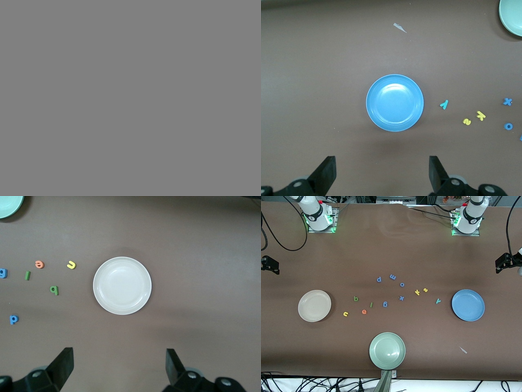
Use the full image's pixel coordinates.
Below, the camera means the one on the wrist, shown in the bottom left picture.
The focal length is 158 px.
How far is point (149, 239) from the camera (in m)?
0.54
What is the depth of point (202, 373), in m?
0.62
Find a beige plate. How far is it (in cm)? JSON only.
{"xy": [123, 285], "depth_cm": 55.5}
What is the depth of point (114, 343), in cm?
59.6
